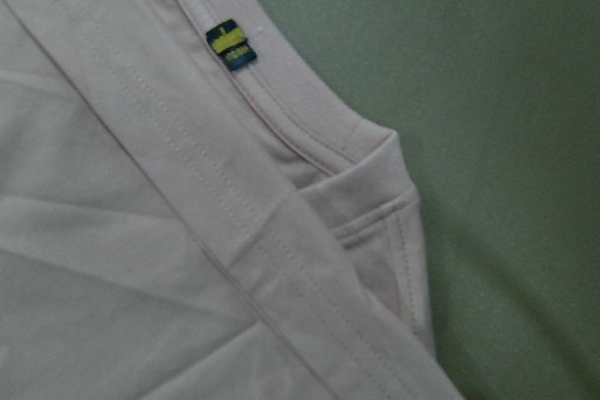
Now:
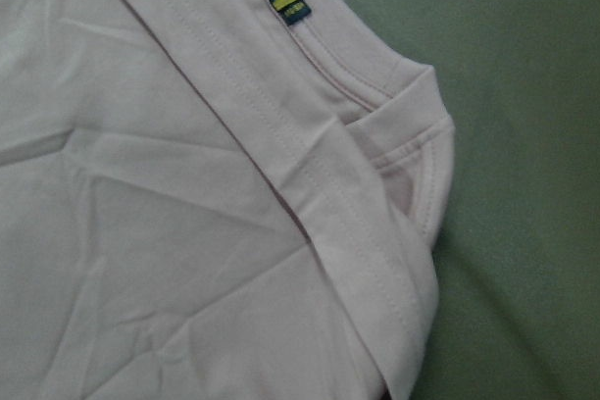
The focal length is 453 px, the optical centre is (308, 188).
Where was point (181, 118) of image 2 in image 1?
[101, 179]
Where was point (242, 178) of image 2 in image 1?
[173, 251]
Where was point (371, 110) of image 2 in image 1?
[328, 174]
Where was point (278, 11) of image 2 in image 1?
[218, 54]
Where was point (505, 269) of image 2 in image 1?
[480, 356]
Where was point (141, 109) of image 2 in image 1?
[53, 168]
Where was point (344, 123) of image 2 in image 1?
[298, 186]
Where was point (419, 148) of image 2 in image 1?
[382, 219]
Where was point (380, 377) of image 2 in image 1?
out of view
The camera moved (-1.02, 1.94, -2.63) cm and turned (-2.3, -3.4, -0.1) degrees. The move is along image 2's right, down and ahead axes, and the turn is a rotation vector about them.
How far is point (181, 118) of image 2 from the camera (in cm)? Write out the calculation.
Same point in image 1: (101, 179)
Lens distortion: small
Without the rotation = (101, 179) rotated by (2.3, 3.4, 0.1) degrees = (132, 161)
Parallax in x = 132 − 181 = -49 px
Pixels from centre = 132 − 308 = -176 px
Depth = (focal length × move right − pixels from centre × move ahead) ÷ parallax = (453 × (-1.02) − (-176) × (-2.63)) ÷ (-49) = (-462.06 − 462.88) ÷ (-49) = -924.94 ÷ (-49) = 18.9 cm
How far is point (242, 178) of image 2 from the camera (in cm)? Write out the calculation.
Same point in image 1: (173, 251)
Lens distortion: small
Without the rotation = (173, 251) rotated by (2.3, 3.4, 0.1) degrees = (202, 232)
Parallax in y = 232 − 178 = 54 px
Pixels from centre = 232 − 188 = 44 px
Depth = (focal length × move down − pixels from centre × move ahead) ÷ parallax = (453 × 1.94 − 44 × (-2.63)) ÷ 54 = (878.82 − (-115.72)) ÷ 54 = 994.54 ÷ 54 = 18.4 cm
